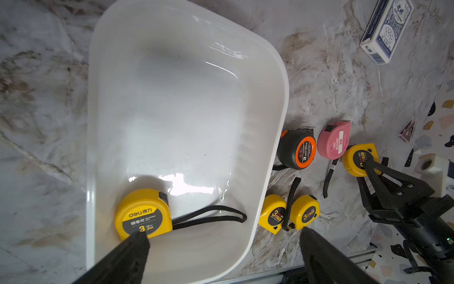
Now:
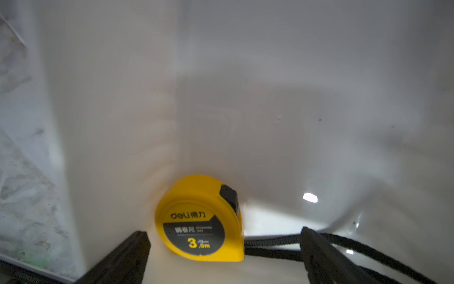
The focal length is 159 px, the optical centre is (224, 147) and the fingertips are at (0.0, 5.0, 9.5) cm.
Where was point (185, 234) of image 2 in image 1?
[137, 224]
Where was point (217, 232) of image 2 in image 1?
[158, 218]
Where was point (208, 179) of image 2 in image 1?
[150, 190]
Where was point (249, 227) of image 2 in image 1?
[174, 213]
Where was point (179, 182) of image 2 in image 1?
[130, 195]
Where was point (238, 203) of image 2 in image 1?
[168, 200]
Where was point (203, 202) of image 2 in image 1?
[150, 203]
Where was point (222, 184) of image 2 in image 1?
[159, 192]
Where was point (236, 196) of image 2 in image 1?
[167, 196]
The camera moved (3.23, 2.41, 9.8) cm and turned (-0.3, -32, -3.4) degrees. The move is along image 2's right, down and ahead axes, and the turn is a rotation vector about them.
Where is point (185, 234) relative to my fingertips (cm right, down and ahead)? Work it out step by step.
Same point in image 1: (137, 224)
Lens distortion: small
Corrected for the turn = (137, 224) rotated by (0.3, 32, 3.4) degrees = (230, 211)
Disparity in x = 230 - 185 = 45 px
Pixels from centre = 230 - 224 = 6 px
Depth = (focal length * move right - pixels from centre * move ahead) / disparity = (159 * 3.23 - 6 * 9.8) / 45 = (513.57 - 58.8) / 45 = 454.77 / 45 = 10.1 cm
Right of the camera: about -2.5 cm
Down from the camera: about 5.1 cm
Offset = (right, down, depth) - fingertips = (-2.5, 5.1, 10.1) - (0.0, 5.0, 9.5) = (-2.5, 0.1, 0.6) cm
Would the fingertips close on that exact spot? maybe
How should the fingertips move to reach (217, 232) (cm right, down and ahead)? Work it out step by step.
Same point in image 1: (158, 218)
Lens distortion: small
Corrected for the turn = (158, 218) rotated by (0.3, 32, 3.4) degrees = (247, 211)
Disparity in x = 247 - 217 = 30 px
Pixels from centre = 247 - 224 = 23 px
Depth = (focal length * move right - pixels from centre * move ahead) / disparity = (159 * 3.23 - 23 * 9.8) / 30 = (513.57 - 225.4) / 30 = 288.17 / 30 = 9.6 cm
Right of the camera: about -0.4 cm
Down from the camera: about 4.8 cm
Offset = (right, down, depth) - fingertips = (-0.4, 4.8, 9.6) - (0.0, 5.0, 9.5) = (-0.4, -0.2, 0.1) cm
Would the fingertips close on that exact spot? yes
